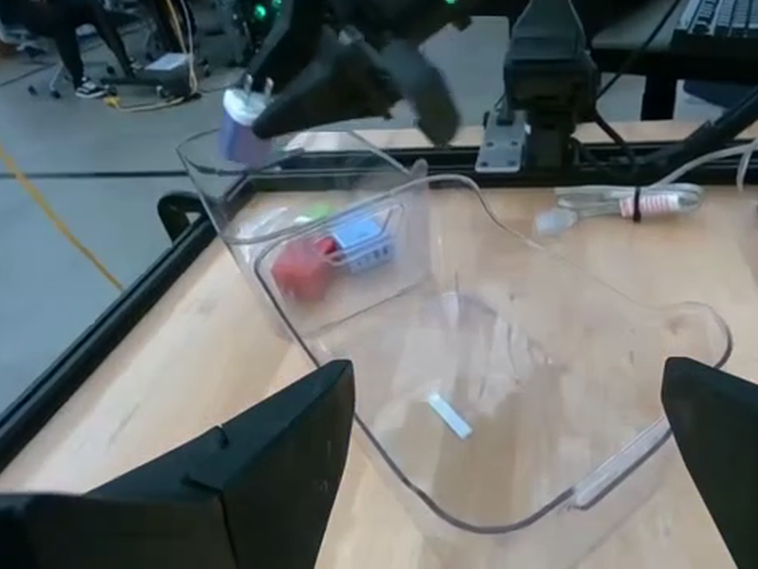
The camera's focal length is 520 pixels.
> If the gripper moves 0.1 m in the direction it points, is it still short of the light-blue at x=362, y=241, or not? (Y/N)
Y
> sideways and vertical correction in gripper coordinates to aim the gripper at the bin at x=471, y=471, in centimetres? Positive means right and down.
[-0.3, 16.3]
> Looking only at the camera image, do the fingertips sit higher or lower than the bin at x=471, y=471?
higher
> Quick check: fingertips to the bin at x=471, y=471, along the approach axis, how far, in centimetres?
16.6
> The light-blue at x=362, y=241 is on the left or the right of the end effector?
left
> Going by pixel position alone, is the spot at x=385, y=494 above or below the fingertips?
below
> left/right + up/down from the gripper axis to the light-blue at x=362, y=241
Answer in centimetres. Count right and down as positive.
[-9.3, 6.0]
